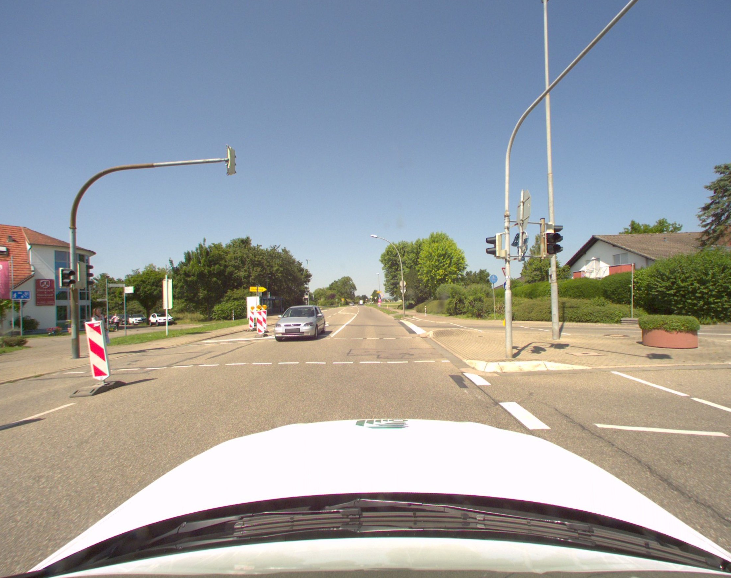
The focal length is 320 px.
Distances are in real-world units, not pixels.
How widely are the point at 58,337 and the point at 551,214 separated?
35757 mm

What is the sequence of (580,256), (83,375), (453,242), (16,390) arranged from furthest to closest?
(453,242), (580,256), (83,375), (16,390)

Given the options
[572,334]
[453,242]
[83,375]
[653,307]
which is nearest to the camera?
[83,375]

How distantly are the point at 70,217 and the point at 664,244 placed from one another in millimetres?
38529

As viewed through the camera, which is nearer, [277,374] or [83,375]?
[277,374]

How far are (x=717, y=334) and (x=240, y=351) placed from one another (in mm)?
16457

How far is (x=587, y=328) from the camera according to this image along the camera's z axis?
1460 cm

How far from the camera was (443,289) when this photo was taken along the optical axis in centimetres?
4050

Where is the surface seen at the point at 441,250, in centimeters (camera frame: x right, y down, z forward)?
(1260, -621, 5242)

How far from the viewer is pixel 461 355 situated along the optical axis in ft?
27.9

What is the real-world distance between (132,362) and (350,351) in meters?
6.18

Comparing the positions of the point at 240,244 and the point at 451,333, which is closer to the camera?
the point at 451,333

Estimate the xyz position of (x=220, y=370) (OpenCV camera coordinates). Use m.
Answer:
(-3.25, 1.82, 7.31)

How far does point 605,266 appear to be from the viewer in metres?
29.6

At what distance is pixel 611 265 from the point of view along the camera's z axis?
28821mm

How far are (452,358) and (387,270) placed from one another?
6239 centimetres

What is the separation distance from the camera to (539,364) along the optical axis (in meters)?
6.76

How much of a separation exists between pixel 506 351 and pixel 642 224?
2365 inches

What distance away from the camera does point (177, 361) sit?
9133 mm

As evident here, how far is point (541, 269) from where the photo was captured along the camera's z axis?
32370 millimetres

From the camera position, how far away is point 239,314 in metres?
39.3

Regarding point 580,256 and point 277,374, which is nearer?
point 277,374

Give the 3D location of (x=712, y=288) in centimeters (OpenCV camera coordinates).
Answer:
(1512, -4, 1333)
